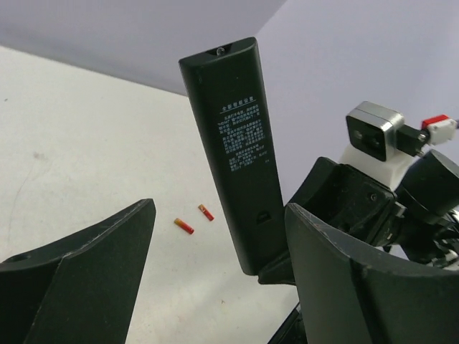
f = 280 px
The left-right offset of the small red-to-yellow cylindrical battery at pixel (177, 221) with respect to the end effector is 9.5cm left.
To be level with the small red-to-yellow cylindrical battery at pixel (177, 221), the gripper must still advance 19.2cm.
